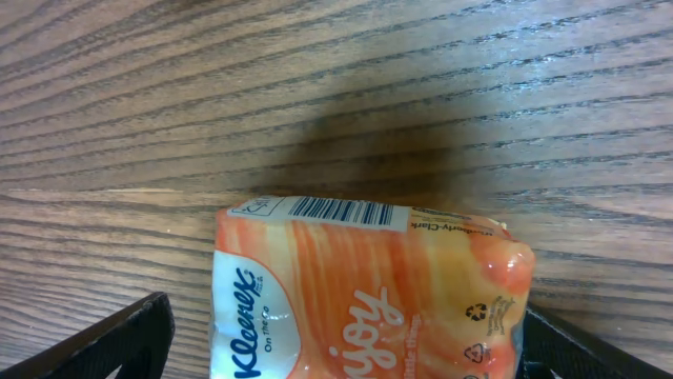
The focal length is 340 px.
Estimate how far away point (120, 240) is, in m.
0.131
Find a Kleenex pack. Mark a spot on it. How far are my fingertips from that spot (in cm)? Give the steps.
Where the fingertips would meet: pixel (332, 313), depth ≈ 9.5 cm
Kleenex pack: pixel (368, 284), depth ≈ 7.3 cm
Ahead = object depth - fingertip depth = 7.3 - 9.5 = -2.2 cm
Right of the fingertips ≈ 0.8 cm
Down from the fingertips ≈ -1.4 cm
Straight-line distance = sqrt(ahead^2 + right^2 + down^2) = sqrt((-2.2)^2 + 0.8^2 + (-1.4)^2) = 2.7 cm
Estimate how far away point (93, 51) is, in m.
0.121
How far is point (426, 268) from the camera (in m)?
0.071
